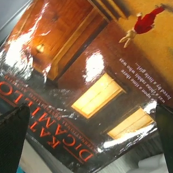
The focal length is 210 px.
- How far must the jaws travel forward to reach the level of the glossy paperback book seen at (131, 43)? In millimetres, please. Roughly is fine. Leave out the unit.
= 24
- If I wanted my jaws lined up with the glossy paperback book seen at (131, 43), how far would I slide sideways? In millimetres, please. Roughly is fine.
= 24 to the right
